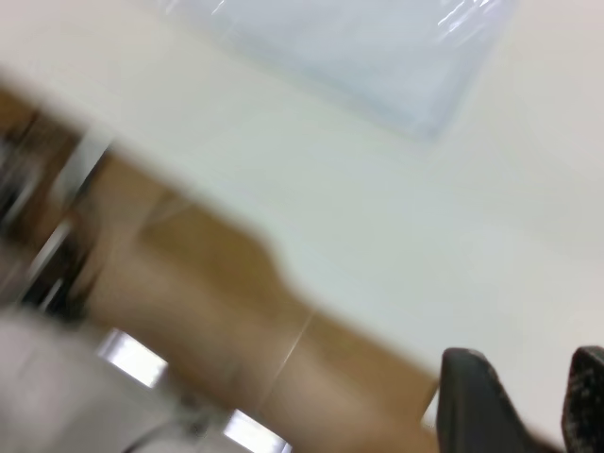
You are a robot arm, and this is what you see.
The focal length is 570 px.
**Question:** Please tell me the depth of point column 404, row 237 as seen from the camera. I need it in mm.
**Answer:** 459

**Question:** is the camera less than 200 mm away from point column 598, row 434
**Answer:** Yes

**Question:** From where this photo was taken, how far away is point column 395, row 189? I need it in mm.
**Answer:** 469

